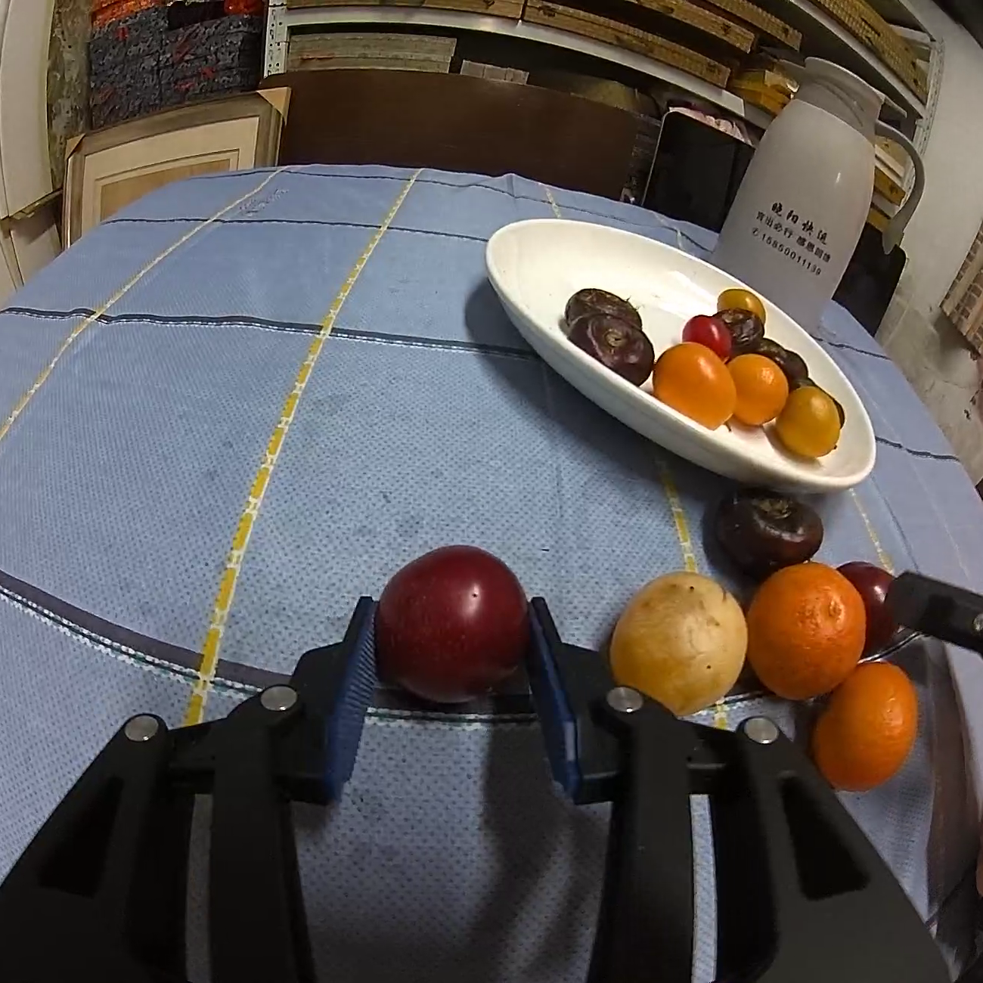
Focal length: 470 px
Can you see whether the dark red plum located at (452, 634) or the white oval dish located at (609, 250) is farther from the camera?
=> My answer is the white oval dish.
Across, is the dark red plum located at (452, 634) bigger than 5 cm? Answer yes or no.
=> No
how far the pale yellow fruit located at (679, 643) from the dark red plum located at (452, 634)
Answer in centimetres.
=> Looks like 6.0 cm.
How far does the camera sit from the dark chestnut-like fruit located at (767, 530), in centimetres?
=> It's about 13.7 cm away.
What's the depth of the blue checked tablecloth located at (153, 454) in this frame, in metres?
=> The blue checked tablecloth located at (153, 454) sits about 0.154 m away.
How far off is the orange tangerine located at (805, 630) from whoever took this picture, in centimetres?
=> 10.6 cm or so.
